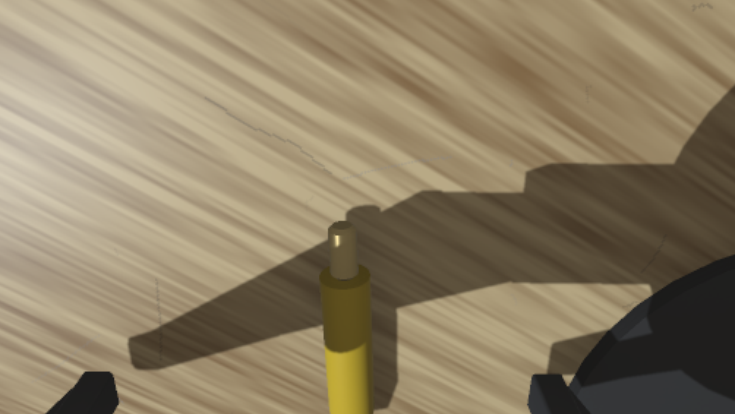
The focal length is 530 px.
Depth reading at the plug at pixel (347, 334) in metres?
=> Around 0.104 m.
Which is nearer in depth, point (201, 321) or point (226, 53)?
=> That would be point (226, 53).
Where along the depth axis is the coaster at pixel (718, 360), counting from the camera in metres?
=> Depth: 0.114 m.
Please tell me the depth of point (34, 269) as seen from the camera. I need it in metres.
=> Somewhere near 0.110 m.
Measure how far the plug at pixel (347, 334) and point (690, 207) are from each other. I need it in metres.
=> I'd say 0.071 m.
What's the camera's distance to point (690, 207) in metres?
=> 0.104 m.
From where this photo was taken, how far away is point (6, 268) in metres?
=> Point (6, 268) sits about 0.110 m away.
